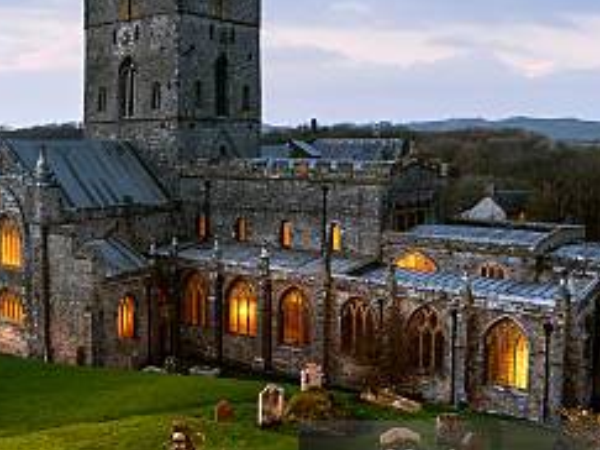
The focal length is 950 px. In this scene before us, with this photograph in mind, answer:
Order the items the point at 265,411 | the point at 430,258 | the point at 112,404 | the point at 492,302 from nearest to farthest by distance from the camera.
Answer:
the point at 265,411, the point at 112,404, the point at 492,302, the point at 430,258

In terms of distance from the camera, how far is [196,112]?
153 feet

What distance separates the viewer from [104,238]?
136ft

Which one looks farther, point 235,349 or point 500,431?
point 235,349

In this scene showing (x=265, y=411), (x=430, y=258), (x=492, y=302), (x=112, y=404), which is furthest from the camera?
(x=430, y=258)

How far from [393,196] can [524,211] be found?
37.9m

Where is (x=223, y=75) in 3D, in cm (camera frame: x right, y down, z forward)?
(-395, -748, 4891)

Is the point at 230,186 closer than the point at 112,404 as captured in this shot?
No

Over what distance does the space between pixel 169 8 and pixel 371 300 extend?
18.2m

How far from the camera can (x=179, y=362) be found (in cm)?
4133

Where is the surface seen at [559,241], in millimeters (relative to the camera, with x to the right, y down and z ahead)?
(9978, 730, 39135)

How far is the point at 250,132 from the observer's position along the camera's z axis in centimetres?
5021

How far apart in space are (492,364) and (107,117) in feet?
77.9

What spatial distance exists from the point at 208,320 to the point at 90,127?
43.6 feet

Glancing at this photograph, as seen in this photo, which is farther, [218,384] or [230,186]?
[230,186]

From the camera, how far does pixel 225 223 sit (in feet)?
148

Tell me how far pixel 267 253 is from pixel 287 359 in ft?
15.1

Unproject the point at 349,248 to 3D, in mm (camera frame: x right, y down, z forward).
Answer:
(2051, 1052, 41788)

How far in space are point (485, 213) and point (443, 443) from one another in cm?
5115

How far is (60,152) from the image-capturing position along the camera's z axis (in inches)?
1679

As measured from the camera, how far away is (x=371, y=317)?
3691 cm

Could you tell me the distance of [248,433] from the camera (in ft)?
74.0

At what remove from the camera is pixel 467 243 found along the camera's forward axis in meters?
39.5
